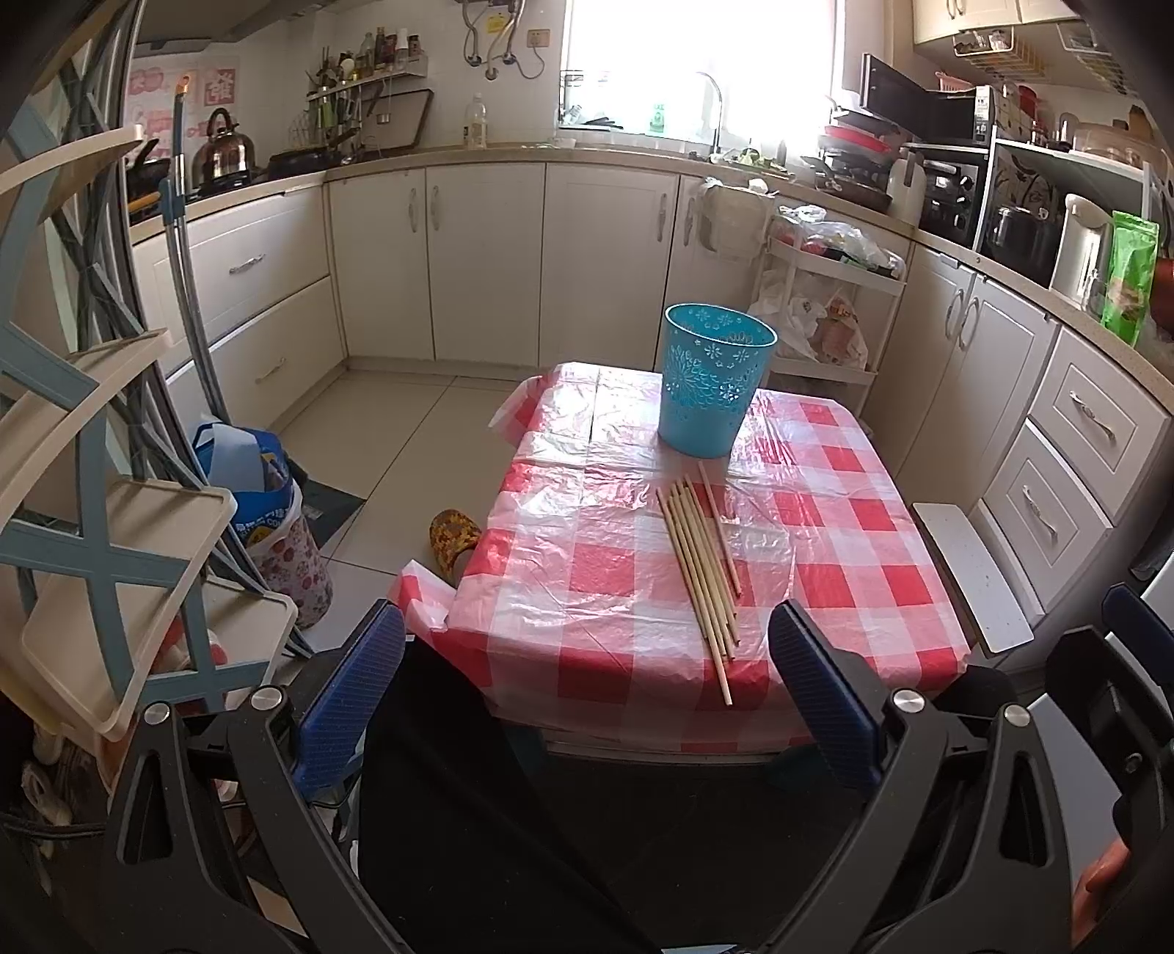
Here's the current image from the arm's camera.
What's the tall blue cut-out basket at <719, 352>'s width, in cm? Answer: 10.9 cm
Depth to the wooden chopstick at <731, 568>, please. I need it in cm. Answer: 39.9 cm
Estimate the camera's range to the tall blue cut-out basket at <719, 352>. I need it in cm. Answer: 44.2 cm
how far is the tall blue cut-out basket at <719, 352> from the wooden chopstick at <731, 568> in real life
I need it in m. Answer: 0.218 m
